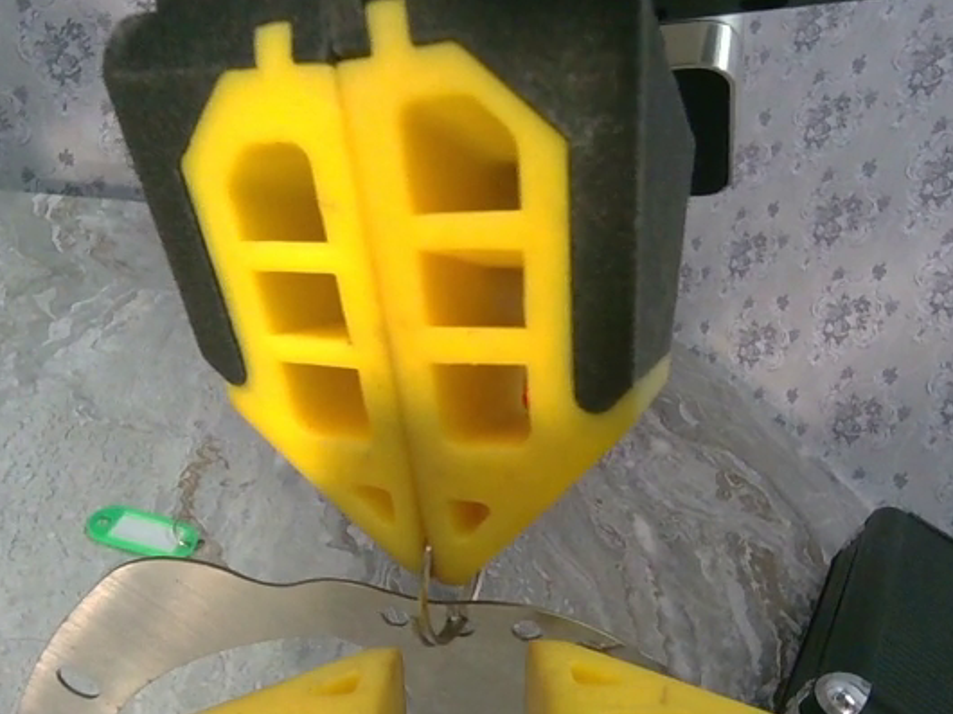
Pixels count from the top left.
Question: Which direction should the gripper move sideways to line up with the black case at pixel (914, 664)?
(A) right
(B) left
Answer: A

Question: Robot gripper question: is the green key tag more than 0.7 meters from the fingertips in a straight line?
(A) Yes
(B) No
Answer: B

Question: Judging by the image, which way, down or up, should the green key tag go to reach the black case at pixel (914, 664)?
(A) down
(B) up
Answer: A

